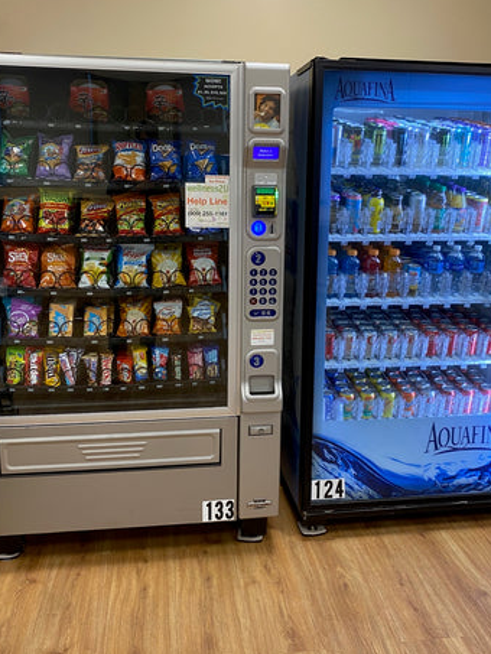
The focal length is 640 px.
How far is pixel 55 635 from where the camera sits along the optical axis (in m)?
2.28

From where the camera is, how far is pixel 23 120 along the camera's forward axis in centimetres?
241

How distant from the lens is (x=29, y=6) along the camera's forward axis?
9.96 feet

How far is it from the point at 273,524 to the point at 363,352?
2.90ft

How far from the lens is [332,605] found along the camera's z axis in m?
2.43

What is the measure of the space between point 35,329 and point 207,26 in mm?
1739

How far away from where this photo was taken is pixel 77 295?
2.56 m

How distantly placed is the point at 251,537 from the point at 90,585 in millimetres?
692

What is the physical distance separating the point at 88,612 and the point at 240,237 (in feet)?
4.90

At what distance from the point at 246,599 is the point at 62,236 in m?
1.55

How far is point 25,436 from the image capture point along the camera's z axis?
2.55 meters

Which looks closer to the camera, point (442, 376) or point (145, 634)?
point (145, 634)

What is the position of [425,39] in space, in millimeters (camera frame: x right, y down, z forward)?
(951, -1519, 3300)

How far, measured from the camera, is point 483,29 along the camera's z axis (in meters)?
3.33

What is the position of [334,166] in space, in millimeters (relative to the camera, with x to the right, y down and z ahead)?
(369, -665, 2623)

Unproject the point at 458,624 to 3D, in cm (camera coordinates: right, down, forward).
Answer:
(77, 107, 235)

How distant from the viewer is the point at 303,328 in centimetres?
268

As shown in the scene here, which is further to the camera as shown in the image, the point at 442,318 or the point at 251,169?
the point at 442,318

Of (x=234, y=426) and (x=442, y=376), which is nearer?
(x=234, y=426)

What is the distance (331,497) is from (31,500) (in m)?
1.27

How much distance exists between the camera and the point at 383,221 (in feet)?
9.00
